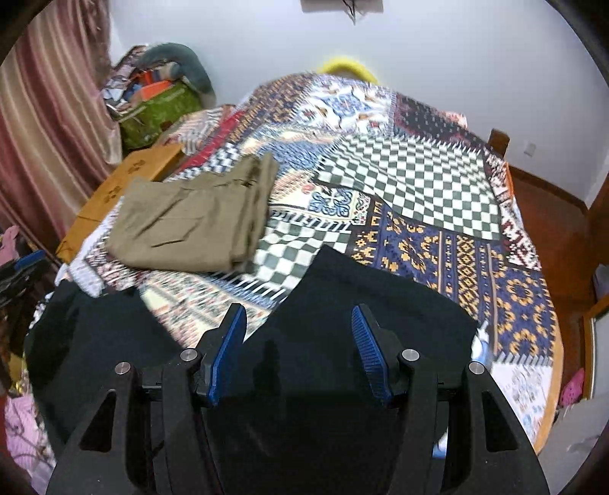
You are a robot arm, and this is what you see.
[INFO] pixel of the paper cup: Not in view
